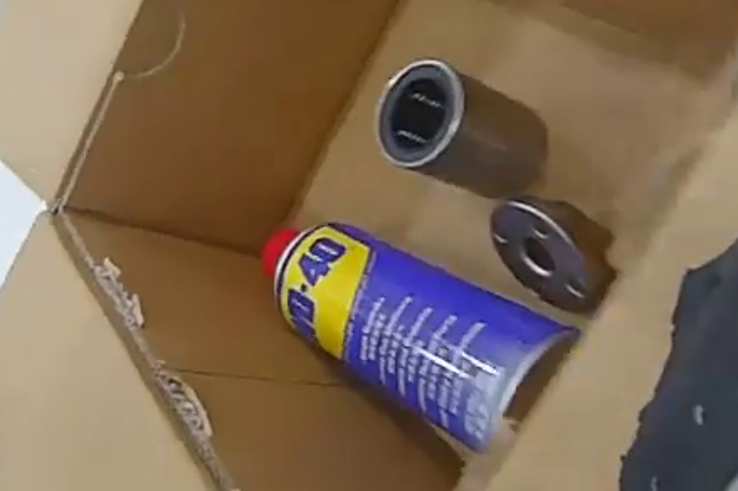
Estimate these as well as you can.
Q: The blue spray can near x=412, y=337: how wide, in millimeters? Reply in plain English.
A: From the image, the width of the blue spray can near x=412, y=337 is estimated at 65mm.
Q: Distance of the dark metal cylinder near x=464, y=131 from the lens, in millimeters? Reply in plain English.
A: Along the camera's viewing axis, the dark metal cylinder near x=464, y=131 is 354mm out.
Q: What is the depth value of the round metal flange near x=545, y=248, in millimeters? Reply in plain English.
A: The z-distance from the camera to the round metal flange near x=545, y=248 is 348mm.
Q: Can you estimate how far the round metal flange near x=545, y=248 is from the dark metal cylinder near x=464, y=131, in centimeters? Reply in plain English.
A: The distance separating the dark metal cylinder near x=464, y=131 and the round metal flange near x=545, y=248 is roughly 6.2cm.
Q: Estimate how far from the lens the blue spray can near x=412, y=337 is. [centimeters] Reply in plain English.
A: Measured from the camera, the blue spray can near x=412, y=337 is 34.6cm away.
